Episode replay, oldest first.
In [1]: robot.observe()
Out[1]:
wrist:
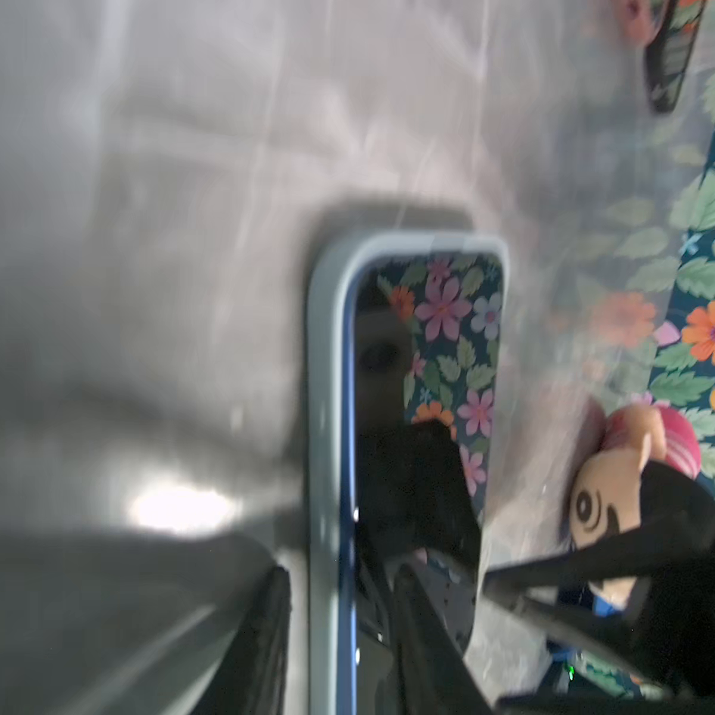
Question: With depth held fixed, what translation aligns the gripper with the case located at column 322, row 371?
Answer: Left 4 mm, then up 47 mm.

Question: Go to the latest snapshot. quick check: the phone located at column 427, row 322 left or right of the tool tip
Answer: Right.

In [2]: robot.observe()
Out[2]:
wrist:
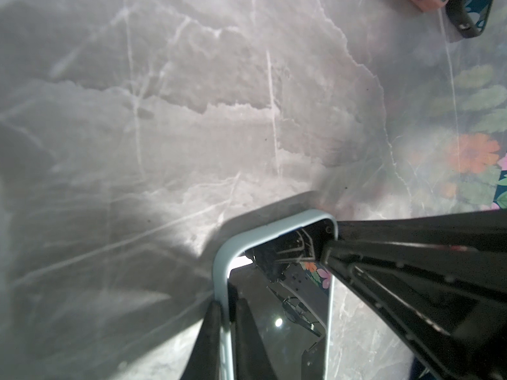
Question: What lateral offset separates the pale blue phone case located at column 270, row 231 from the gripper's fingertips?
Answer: Right 20 mm.

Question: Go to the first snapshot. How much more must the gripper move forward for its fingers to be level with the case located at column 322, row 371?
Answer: 16 mm.

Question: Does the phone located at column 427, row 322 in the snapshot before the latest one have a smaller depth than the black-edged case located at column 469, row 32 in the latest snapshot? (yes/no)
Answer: Yes.

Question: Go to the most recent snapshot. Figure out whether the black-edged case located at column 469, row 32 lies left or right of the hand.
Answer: Right.

